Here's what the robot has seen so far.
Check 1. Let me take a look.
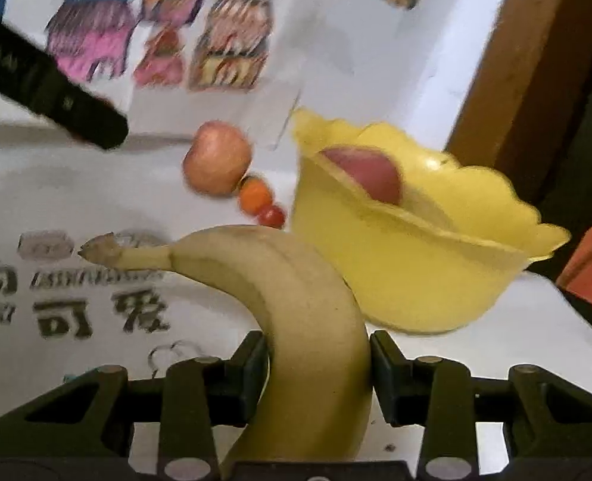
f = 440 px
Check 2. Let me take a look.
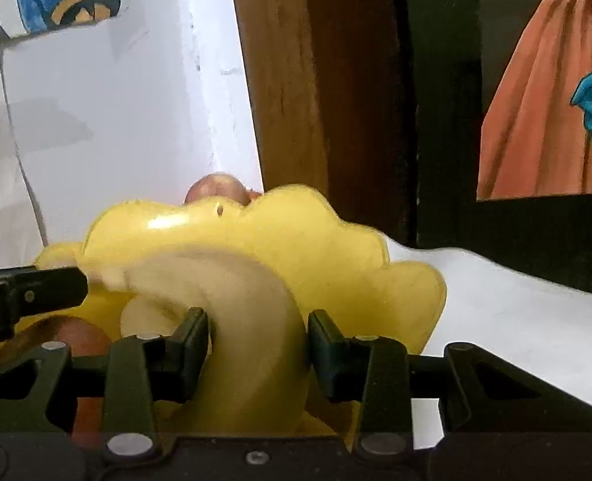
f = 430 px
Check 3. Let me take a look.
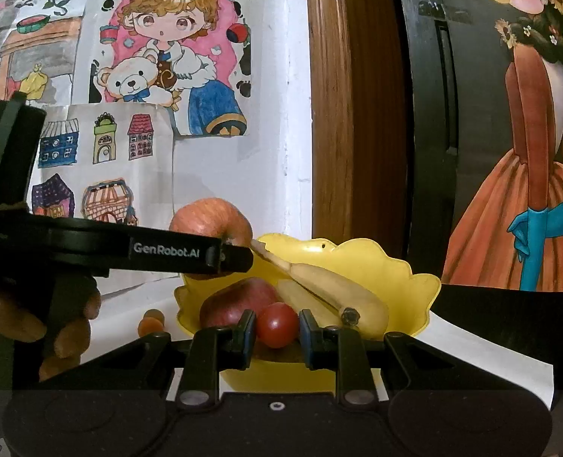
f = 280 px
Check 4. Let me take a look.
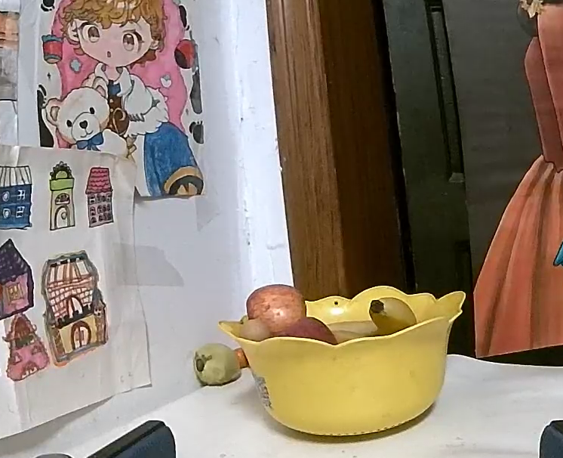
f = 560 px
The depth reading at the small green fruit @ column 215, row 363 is 0.664 m.
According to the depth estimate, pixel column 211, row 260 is 0.735 m from the camera.
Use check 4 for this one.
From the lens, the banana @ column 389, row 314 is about 0.443 m away.
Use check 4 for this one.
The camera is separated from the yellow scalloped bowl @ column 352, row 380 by 0.416 m.
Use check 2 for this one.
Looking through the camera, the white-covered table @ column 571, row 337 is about 0.248 m away.
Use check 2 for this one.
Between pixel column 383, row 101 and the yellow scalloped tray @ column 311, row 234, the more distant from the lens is pixel column 383, row 101.
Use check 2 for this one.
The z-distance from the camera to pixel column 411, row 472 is 0.052 m.
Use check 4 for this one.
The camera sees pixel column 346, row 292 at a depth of 0.741 m.
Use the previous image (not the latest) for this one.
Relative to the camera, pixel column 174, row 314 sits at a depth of 0.349 m.
